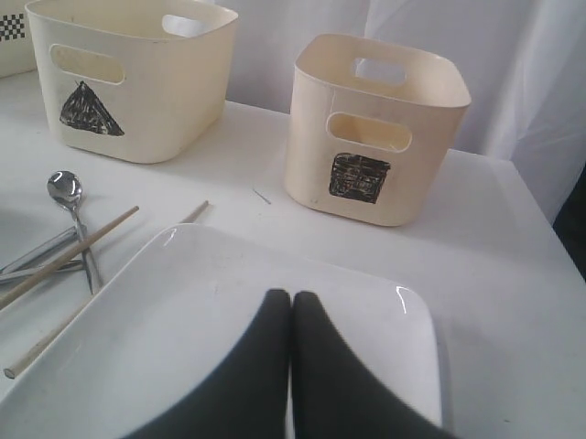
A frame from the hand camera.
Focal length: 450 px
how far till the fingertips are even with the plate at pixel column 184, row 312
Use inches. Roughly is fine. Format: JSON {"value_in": 7}
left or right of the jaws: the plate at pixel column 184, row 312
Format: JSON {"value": "left"}
